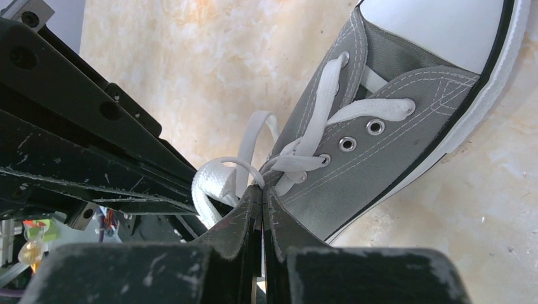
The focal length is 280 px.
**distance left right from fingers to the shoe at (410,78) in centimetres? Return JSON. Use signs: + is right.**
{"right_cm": 7.0}

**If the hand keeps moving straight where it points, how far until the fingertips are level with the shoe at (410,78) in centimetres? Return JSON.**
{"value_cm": 2.9}

